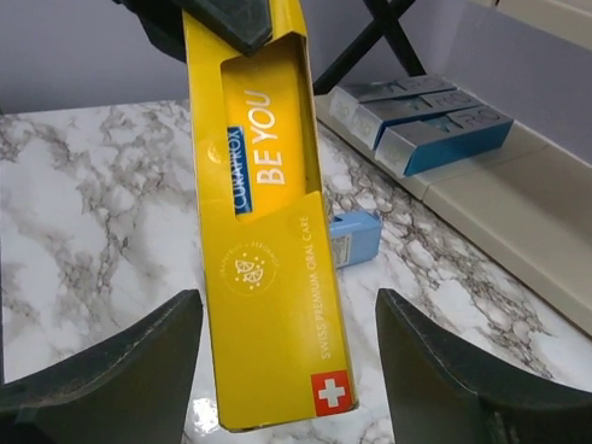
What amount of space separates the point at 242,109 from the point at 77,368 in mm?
100

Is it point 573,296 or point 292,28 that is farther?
point 573,296

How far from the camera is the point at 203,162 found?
14.8cm

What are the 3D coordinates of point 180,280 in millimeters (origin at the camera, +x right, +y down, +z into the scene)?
(-100, 51, 410)

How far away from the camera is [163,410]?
0.353ft

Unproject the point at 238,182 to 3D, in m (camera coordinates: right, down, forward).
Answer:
(-0.018, -0.012, 0.148)

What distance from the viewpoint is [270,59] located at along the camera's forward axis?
167 millimetres

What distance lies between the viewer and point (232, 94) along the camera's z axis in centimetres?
16.0

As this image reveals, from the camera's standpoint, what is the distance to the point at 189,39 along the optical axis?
0.539 ft

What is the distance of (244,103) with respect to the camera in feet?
0.525

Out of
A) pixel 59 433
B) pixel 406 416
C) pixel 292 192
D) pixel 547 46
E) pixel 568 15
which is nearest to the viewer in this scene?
pixel 59 433

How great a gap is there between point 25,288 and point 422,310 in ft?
1.095

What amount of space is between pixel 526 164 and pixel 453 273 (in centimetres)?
23.0

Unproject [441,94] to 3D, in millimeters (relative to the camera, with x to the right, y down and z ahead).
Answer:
(195, -170, 633)

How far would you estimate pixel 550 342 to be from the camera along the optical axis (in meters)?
0.402

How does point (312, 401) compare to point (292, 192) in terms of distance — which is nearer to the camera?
point (312, 401)

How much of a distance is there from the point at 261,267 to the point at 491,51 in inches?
31.67

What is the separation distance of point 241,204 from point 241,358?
46 mm

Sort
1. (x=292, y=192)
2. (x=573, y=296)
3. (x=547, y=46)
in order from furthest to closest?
1. (x=547, y=46)
2. (x=573, y=296)
3. (x=292, y=192)

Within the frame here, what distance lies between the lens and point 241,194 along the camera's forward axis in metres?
0.146

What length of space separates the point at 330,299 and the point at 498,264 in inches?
15.65

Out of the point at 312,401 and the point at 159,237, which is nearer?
the point at 312,401

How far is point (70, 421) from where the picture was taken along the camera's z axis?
2.62 inches
